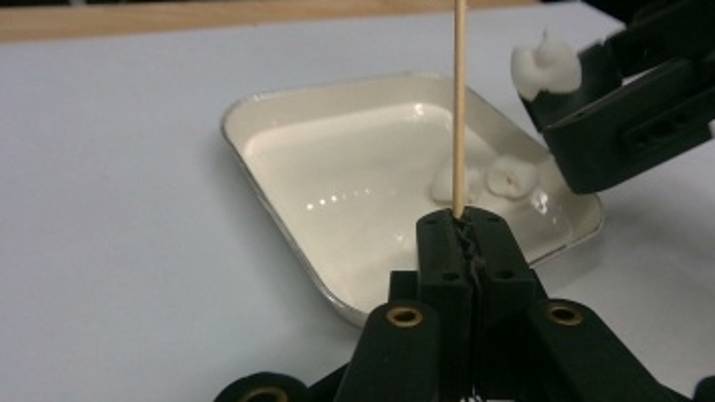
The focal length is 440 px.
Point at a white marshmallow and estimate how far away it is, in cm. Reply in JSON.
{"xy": [546, 65], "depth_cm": 18.2}
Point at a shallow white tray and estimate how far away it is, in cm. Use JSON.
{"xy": [342, 146], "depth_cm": 23.7}
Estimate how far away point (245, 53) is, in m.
0.290
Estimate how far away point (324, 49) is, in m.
0.314
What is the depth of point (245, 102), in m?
0.219
